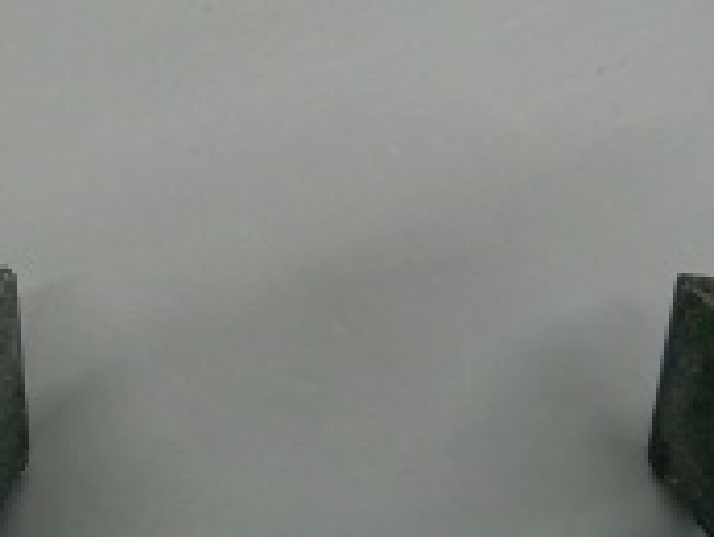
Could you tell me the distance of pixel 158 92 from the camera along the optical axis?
0.428ft

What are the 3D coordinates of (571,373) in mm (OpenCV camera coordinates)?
(26, 13, 116)

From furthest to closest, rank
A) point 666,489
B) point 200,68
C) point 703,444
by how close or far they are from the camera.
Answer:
point 200,68 → point 666,489 → point 703,444

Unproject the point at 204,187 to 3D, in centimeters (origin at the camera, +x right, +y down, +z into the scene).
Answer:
(-2.2, -1.1, 12.4)

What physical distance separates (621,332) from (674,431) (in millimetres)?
21

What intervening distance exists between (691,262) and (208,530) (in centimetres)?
7.3

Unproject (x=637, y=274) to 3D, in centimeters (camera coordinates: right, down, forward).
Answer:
(3.6, 0.1, 12.3)

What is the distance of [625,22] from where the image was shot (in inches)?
5.73

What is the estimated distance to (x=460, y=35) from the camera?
0.14m

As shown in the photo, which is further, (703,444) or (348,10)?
(348,10)

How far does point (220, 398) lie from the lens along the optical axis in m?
0.11

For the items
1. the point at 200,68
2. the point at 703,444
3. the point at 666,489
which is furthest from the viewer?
the point at 200,68

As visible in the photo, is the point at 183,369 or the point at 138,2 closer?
the point at 183,369

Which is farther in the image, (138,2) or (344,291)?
(138,2)

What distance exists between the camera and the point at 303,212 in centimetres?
12.3

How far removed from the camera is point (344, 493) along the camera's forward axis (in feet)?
0.35

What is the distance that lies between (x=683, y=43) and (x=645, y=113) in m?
0.02

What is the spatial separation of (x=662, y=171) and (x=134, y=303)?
0.08 metres

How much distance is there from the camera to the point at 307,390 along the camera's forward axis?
0.11 metres

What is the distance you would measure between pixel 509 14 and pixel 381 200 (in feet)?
0.14

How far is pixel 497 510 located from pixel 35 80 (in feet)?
0.29

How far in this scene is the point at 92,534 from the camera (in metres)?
0.10

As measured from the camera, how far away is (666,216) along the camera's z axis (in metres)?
0.13
